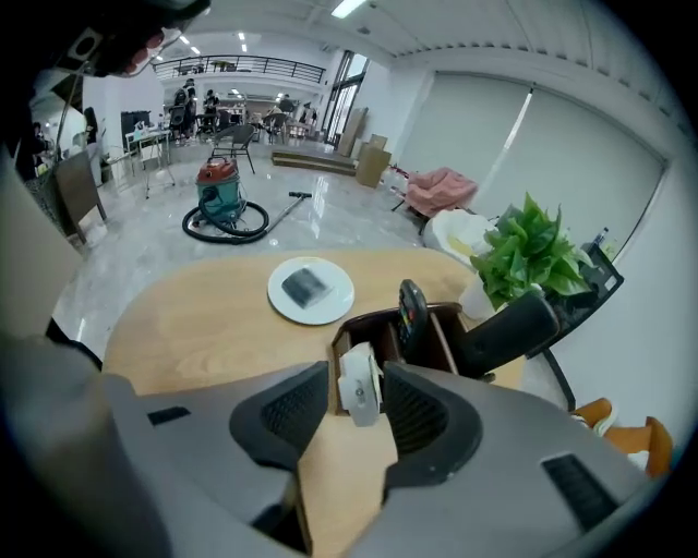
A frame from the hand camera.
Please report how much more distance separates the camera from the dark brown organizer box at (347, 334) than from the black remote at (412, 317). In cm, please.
6.5 centimetres
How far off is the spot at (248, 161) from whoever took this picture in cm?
230.0 centimetres
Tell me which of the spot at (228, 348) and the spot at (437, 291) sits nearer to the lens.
the spot at (228, 348)
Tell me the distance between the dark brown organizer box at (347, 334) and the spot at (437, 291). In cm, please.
31.9 centimetres
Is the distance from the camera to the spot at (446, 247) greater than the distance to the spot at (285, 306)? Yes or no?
yes
